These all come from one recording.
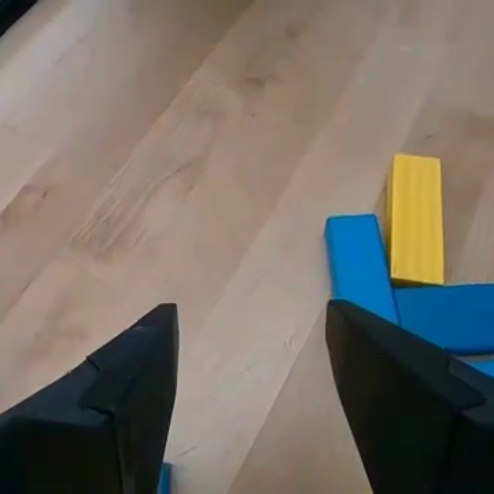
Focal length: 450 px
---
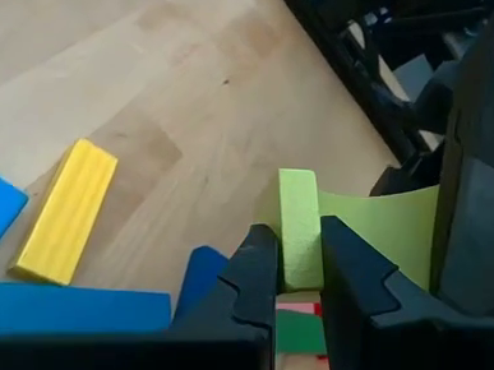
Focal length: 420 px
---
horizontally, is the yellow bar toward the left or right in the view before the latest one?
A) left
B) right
B
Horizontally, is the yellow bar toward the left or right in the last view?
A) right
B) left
B
